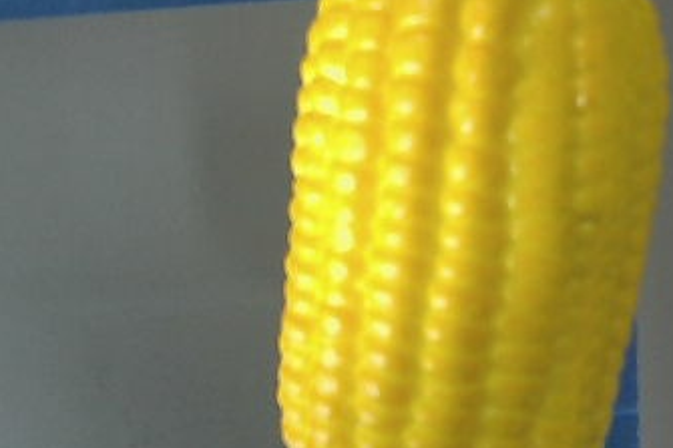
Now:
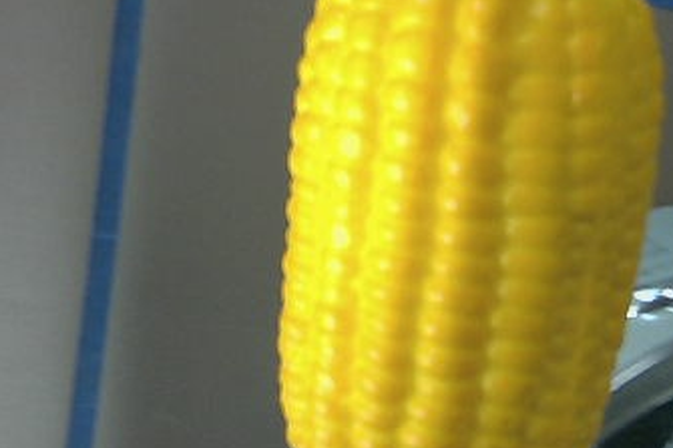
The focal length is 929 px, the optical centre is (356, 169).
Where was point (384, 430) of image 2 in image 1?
moved
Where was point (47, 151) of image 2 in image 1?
hidden
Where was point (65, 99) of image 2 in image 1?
hidden
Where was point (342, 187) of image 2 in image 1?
moved
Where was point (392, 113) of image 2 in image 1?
moved
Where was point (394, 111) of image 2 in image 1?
moved
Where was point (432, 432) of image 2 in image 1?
moved
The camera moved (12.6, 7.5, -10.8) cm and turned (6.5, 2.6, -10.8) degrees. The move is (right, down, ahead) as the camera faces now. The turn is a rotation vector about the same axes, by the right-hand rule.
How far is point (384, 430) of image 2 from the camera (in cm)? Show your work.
Match in image 1: it moved, so can't triangulate
Estimated depth ≈ 12.2 cm
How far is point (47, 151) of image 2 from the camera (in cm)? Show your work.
Match in image 1: hidden, so can't triangulate
Estimated depth ≈ 33.7 cm
